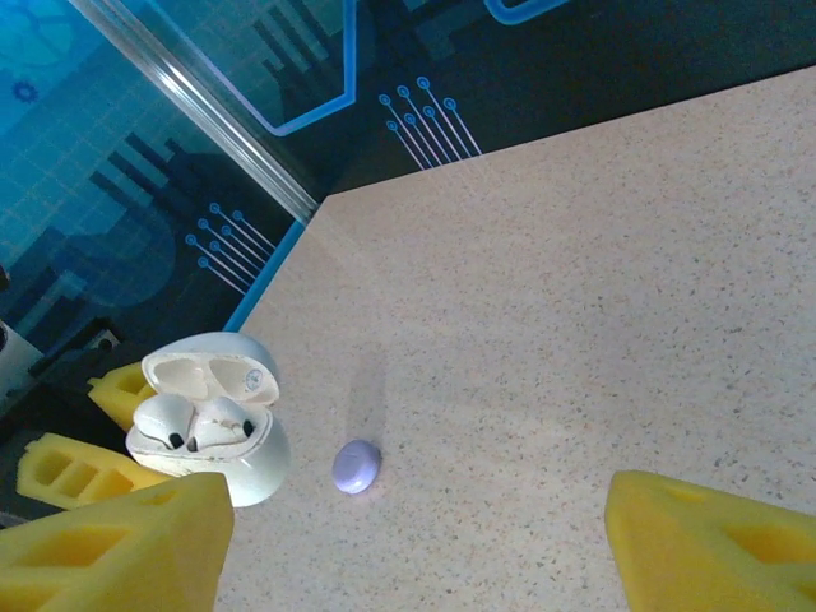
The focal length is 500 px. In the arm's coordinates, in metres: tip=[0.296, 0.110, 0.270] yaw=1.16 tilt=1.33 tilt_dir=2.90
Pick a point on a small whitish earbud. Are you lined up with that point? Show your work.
Small whitish earbud: at (162, 417)
Spot straight below the gripper: below the image
Offset right in the image ≈ -0.077 m
Offset up in the image ≈ 0.039 m
Image right, in the arm's axes = (cos(yaw), sin(yaw)) = (cos(1.16), sin(1.16)) = (0.399, 0.917)
Image up, in the arm's axes = (-sin(yaw), cos(yaw)) = (-0.917, 0.399)
Move = offset right * image right + offset up * image up = -0.077 * (0.399, 0.917) + 0.039 * (-0.917, 0.399) = (-0.066, -0.055) m
Goal = tip + move = (0.296, 0.110) + (-0.066, -0.055) = (0.230, 0.055) m
Length of the move = sqrt((-0.066)^2 + (-0.055)^2) = 0.086 m
Lined up (within 0.02 m)? 0.086 >= 0.02, so no
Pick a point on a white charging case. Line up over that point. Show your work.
White charging case: at (202, 369)
Spot straight below the gripper: below the image
Offset right in the image ≈ -0.066 m
Offset up in the image ≈ 0.052 m
Image right, in the arm's axes = (cos(yaw), sin(yaw)) = (cos(1.16), sin(1.16)) = (0.399, 0.917)
Image up, in the arm's axes = (-sin(yaw), cos(yaw)) = (-0.917, 0.399)
Move = offset right * image right + offset up * image up = -0.066 * (0.399, 0.917) + 0.052 * (-0.917, 0.399) = (-0.074, -0.040) m
Goal = tip + move = (0.296, 0.110) + (-0.074, -0.040) = (0.222, 0.070) m
Length of the move = sqrt((-0.074)^2 + (-0.040)^2) = 0.084 m
Already lined up (within 0.02 m)? 0.084 >= 0.02, so no
